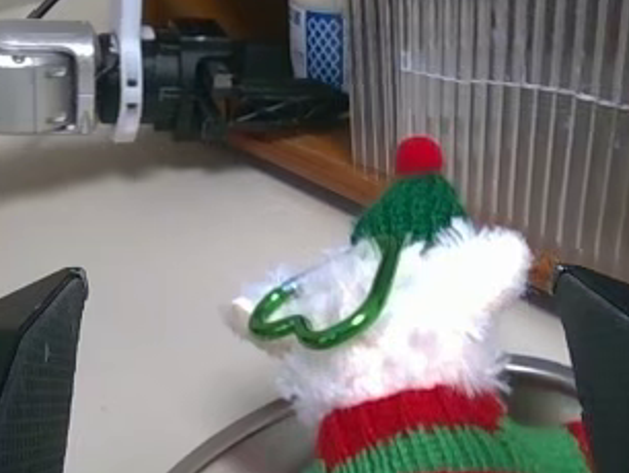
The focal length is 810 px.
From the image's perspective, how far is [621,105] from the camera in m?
0.27

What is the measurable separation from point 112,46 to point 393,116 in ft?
0.48

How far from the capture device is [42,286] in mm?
98

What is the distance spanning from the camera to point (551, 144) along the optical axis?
299 mm

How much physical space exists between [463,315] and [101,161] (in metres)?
0.32

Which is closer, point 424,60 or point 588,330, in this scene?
point 588,330

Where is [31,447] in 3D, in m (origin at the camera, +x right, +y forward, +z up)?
(-0.029, 0.082, -0.022)

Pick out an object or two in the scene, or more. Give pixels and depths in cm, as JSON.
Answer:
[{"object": "toy", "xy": [420, 437], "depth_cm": 17.8}]

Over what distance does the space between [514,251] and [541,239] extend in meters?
0.12

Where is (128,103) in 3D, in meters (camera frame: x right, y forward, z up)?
(-0.092, 0.399, 0.066)

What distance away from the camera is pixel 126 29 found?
0.39m

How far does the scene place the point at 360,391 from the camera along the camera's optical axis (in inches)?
7.43

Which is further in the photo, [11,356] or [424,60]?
[424,60]

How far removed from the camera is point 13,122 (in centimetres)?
38.6

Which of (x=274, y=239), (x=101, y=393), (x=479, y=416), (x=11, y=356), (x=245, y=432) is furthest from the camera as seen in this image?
(x=274, y=239)

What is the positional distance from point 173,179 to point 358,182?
115 mm

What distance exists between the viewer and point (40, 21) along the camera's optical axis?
39.7 centimetres

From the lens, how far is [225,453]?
0.742 ft
